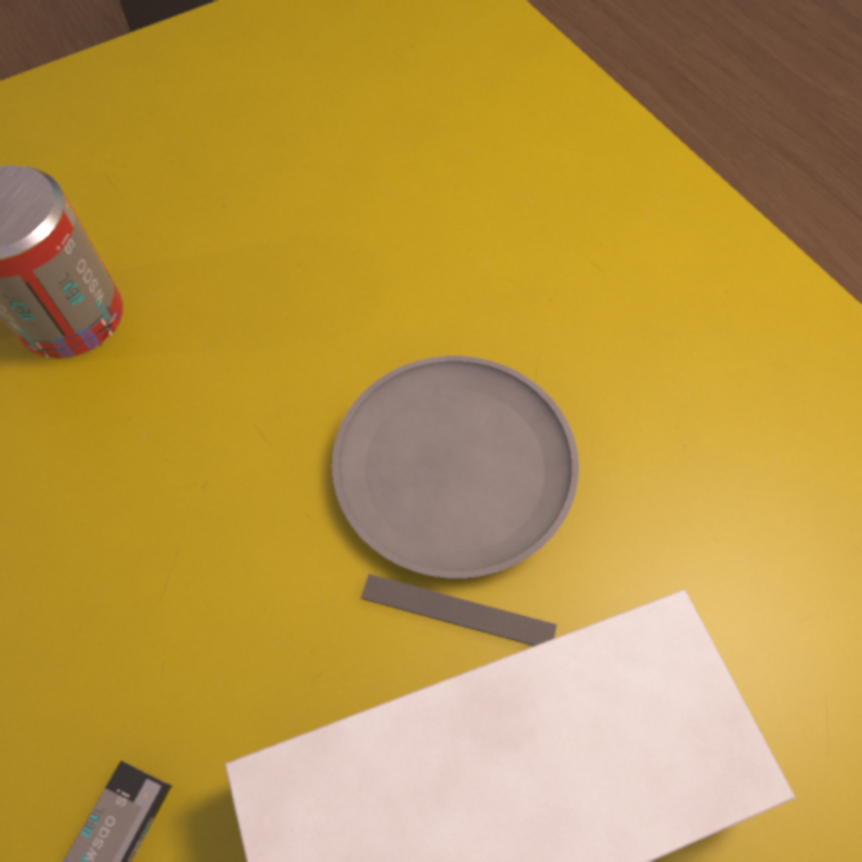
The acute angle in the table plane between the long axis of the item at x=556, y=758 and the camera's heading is 70 deg.
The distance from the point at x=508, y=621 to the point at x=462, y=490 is 8.5 cm.
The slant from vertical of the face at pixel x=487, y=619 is 90 deg.
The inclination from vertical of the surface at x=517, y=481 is 90 deg.
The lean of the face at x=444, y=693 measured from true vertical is 90 deg.
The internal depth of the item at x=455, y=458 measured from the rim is 1.1 cm.
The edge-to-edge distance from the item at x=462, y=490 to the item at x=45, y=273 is 18.0 cm.
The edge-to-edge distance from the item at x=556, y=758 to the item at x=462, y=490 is 5.4 cm.
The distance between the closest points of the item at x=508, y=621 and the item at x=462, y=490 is 1.0 cm.
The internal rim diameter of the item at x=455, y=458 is 14.4 cm.
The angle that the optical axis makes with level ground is 62 deg.
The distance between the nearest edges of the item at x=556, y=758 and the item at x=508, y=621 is 0.5 cm.
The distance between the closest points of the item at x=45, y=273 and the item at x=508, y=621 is 25.0 cm.
